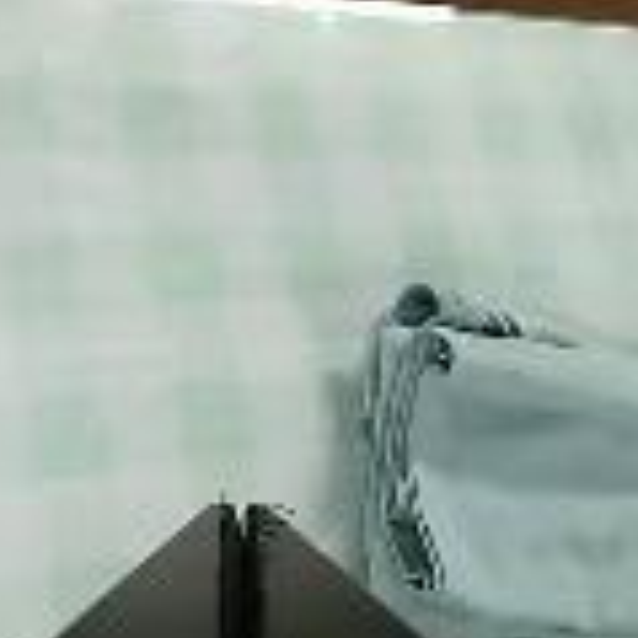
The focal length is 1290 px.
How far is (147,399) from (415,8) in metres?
0.31

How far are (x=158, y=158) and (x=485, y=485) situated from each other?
244 mm

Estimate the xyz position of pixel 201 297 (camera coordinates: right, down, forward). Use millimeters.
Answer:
(-58, -10, 629)

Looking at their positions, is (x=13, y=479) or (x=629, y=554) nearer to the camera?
(x=13, y=479)

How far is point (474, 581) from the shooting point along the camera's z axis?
0.67 metres

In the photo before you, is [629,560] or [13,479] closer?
[13,479]

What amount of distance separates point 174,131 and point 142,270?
80mm

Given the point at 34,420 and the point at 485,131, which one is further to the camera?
the point at 485,131

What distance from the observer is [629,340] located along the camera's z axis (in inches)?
30.81

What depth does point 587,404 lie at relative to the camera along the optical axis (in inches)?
28.89

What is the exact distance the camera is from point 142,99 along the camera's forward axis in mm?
644

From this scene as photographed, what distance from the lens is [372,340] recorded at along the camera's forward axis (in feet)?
2.23

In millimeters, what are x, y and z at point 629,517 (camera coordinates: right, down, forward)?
(177, 113, 740)

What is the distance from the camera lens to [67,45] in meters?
0.63

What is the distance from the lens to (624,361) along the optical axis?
0.75 m

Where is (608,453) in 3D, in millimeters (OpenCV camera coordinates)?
(165, 77, 741)

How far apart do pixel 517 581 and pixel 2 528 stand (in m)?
0.28

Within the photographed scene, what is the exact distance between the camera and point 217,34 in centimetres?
68.2

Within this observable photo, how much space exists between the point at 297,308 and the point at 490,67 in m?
0.23

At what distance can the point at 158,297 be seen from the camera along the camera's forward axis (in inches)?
24.23

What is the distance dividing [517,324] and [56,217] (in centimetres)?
26.8
